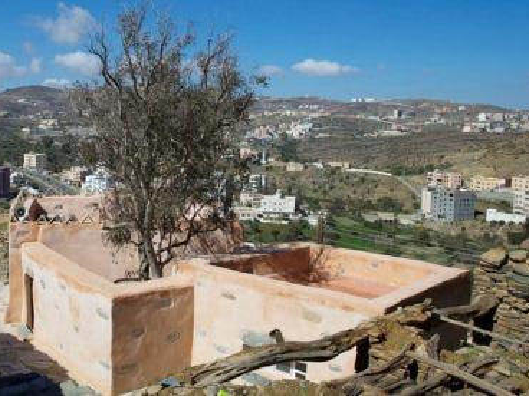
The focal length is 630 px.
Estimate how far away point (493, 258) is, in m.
8.648
